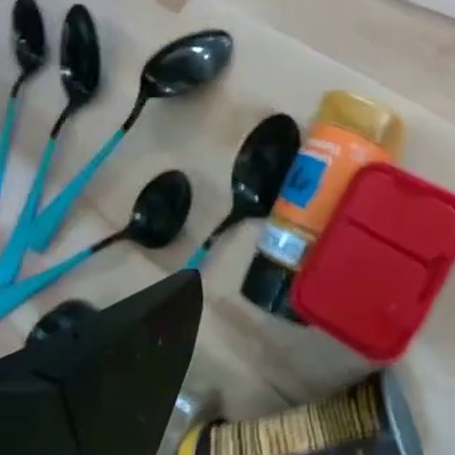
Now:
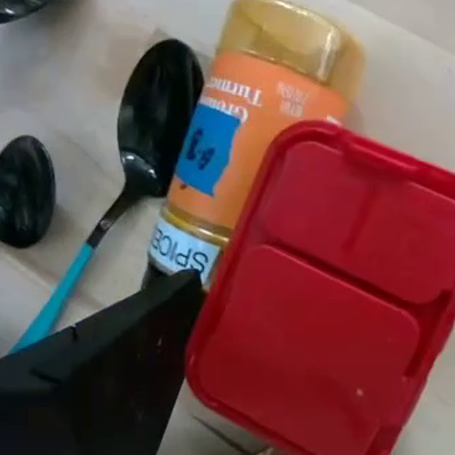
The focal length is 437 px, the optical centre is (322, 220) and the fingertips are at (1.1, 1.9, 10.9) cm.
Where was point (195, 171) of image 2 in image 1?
[295, 194]
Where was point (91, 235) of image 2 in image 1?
[205, 241]
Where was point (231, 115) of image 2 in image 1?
[321, 161]
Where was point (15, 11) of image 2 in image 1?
[173, 90]
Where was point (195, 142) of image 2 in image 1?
[295, 177]
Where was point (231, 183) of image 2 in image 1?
[318, 201]
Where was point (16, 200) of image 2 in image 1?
[157, 213]
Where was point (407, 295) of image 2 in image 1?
[420, 254]
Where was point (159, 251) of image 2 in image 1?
[266, 245]
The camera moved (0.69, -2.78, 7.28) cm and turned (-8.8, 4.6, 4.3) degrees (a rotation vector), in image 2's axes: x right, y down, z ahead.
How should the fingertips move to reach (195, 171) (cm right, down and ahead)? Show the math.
Same point in image 1: (295, 194)
Lens distortion: small
Without the rotation = (295, 194) rotated by (8.8, -4.6, -4.3) degrees = (254, 129)
Shift in x = 254 - 195 = 59 px
Pixels from centre = 254 - 322 = -68 px
Depth = (focal length * move right - pixels from centre * move ahead) / shift = (437 * 0.69 - (-68) * 7.28) / 59 = (301.53 - (-495.04)) / 59 = 796.57 / 59 = 13.5 cm
Right of the camera = (x - centre x) * depth / focal length = (195 - 322) * 13.5 / 437 = -3.9 cm
Down from the camera = (y - centre y) * depth / focal length = (171 - 220) * 13.5 / 437 = -1.5 cm
From the fingertips = (right, down, depth) - fingertips = (-3.9, -1.5, 13.5) - (1.1, 1.9, 10.9) = (-5.0, -3.4, 2.6) cm
Between the fingers? no
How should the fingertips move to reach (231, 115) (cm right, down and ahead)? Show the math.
Same point in image 1: (321, 161)
Lens distortion: small
Without the rotation = (321, 161) rotated by (8.8, -4.6, -4.3) degrees = (278, 92)
Shift in x = 278 - 231 = 47 px
Pixels from centre = 278 - 322 = -44 px
Depth = (focal length * move right - pixels from centre * move ahead) / shift = (437 * 0.69 - (-44) * 7.28) / 47 = (301.53 - (-320.32)) / 47 = 621.85 / 47 = 13.2 cm
Right of the camera = (x - centre x) * depth / focal length = (231 - 322) * 13.2 / 437 = -2.7 cm
Down from the camera = (y - centre y) * depth / focal length = (115 - 220) * 13.2 / 437 = -3.2 cm
From the fingertips = (right, down, depth) - fingertips = (-2.7, -3.2, 13.2) - (1.1, 1.9, 10.9) = (-3.8, -5.1, 2.3) cm
Between the fingers? no
